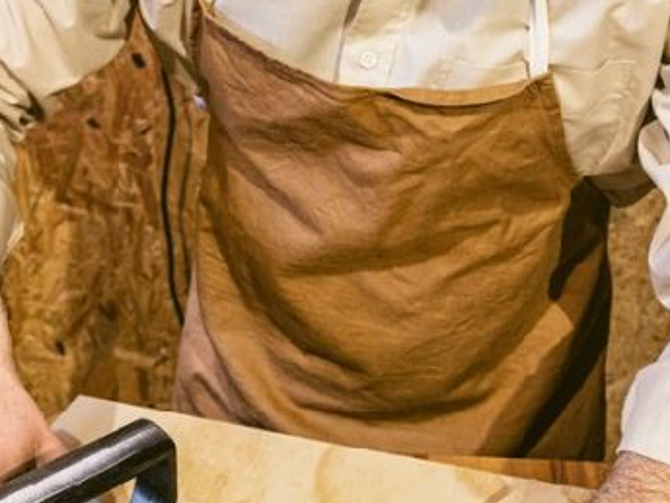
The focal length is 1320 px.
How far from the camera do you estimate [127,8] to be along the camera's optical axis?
1726mm

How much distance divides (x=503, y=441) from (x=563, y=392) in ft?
0.37

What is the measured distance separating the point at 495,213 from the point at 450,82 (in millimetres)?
215

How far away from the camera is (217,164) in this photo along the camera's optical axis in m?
1.80

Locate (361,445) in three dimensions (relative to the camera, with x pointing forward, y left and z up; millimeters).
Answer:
(1861, -37, -274)

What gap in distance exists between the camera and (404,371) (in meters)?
1.79

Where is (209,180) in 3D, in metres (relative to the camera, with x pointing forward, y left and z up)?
(1.83, 0.17, 0.10)

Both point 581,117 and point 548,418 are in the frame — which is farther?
point 548,418

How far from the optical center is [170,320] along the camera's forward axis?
3.05 meters

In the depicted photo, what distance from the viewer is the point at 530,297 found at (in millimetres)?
1765

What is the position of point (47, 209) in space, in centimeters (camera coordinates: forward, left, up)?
(293, 64, 9)

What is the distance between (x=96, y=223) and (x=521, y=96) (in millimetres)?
1620

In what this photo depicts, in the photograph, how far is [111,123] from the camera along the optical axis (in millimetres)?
2808

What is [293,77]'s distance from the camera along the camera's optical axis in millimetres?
1555

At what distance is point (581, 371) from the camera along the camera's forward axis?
1.91 metres

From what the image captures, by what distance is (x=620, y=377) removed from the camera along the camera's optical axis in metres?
3.11

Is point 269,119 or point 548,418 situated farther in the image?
point 548,418

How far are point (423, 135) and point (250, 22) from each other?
0.25 metres

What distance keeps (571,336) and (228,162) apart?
53 cm

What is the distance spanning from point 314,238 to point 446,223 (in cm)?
17
